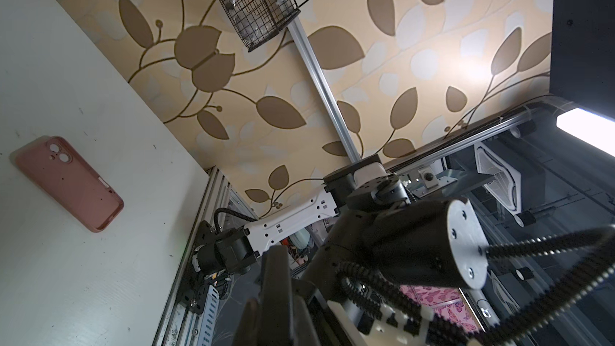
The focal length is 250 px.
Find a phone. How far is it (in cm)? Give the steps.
Position in the image: (51, 163)
Endpoints: (54, 198), (86, 162)
Span in pixels = sqrt((86 - 54)^2 + (198 - 162)^2) = 48 px
Real span ≈ 7.4 cm
Distance from the camera = focal length * real span / span in pixels = 250 * 7.4 / 48 = 38.5 cm
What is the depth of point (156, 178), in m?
0.562
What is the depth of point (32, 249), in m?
0.323
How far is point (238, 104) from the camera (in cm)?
70.5
